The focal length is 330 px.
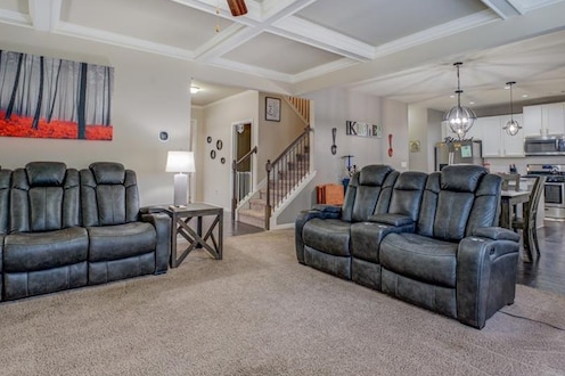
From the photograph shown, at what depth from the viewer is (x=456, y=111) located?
5.88m

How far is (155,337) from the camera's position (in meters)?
2.16

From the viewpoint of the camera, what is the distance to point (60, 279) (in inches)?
110

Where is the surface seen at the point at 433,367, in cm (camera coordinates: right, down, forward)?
(86, 103, 200)

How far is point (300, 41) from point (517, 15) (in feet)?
7.49

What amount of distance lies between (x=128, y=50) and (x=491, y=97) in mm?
8152

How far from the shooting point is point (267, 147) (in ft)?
24.2

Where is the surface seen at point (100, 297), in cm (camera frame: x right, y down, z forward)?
(-159, 96, 278)

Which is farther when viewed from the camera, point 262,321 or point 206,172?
point 206,172

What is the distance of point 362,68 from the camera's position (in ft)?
16.6

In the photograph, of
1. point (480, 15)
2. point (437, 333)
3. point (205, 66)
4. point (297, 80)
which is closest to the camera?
point (437, 333)

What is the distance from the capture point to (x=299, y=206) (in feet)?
21.3

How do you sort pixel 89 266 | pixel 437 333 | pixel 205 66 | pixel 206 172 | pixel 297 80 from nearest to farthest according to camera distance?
pixel 437 333 < pixel 89 266 < pixel 205 66 < pixel 297 80 < pixel 206 172

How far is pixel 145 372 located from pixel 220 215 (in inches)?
90.8

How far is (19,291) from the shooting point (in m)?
2.61

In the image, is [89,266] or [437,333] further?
[89,266]

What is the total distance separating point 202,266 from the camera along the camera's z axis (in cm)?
377

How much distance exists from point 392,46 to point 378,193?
218cm

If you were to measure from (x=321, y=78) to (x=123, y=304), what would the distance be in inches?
182

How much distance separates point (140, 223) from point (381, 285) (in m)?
2.49

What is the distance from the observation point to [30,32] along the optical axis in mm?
3505

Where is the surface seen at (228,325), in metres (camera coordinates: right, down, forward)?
(-0.40, 0.99, 2.39)
